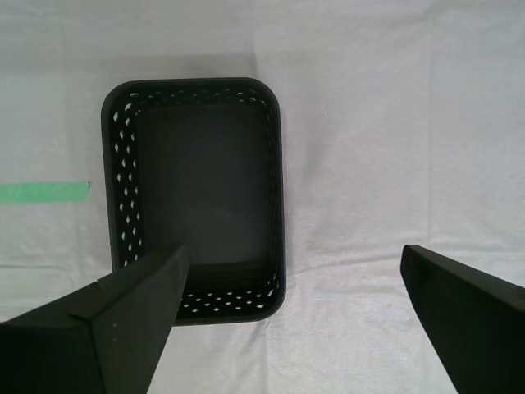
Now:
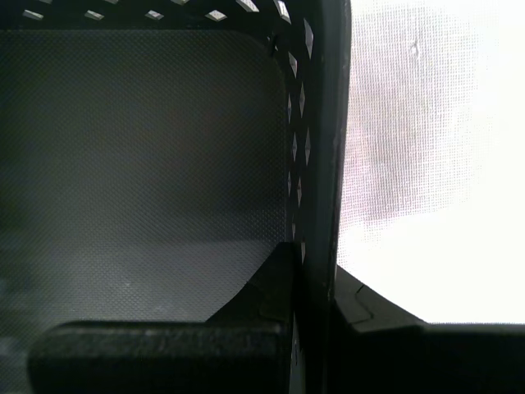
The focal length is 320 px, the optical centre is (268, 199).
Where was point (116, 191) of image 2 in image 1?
[205, 158]
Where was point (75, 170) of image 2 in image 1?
[190, 148]
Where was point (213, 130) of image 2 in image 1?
[245, 137]
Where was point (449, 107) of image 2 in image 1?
[338, 134]
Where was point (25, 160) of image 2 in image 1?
[171, 143]
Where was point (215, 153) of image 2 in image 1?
[244, 146]
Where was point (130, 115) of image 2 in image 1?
[214, 129]
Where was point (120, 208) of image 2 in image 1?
[205, 164]
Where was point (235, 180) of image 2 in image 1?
[252, 157]
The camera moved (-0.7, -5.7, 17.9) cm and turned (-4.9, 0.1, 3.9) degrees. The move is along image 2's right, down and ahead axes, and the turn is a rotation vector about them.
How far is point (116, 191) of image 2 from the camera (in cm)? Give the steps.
Same point in image 1: (205, 158)
Lens distortion: small
Without the rotation = (205, 158) rotated by (4.9, -0.1, -3.9) degrees = (200, 134)
Shift in x = 200 - 116 = 84 px
Pixels from centre = 200 - 268 = -68 px
Depth = (focal length * move right - pixels from centre * move ahead) / shift = (320 * (-0.7) - (-68) * 17.9) / 84 = (-224 - (-1217.2)) / 84 = 993.2 / 84 = 11.8 cm
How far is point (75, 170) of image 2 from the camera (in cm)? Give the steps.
Same point in image 1: (190, 148)
Lens distortion: small
Without the rotation = (190, 148) rotated by (4.9, -0.1, -3.9) degrees = (184, 125)
Shift in x = 184 - 75 = 109 px
Pixels from centre = 184 - 268 = -84 px
Depth = (focal length * move right - pixels from centre * move ahead) / shift = (320 * (-0.7) - (-84) * 17.9) / 109 = (-224 - (-1503.6)) / 109 = 1279.6 / 109 = 11.7 cm
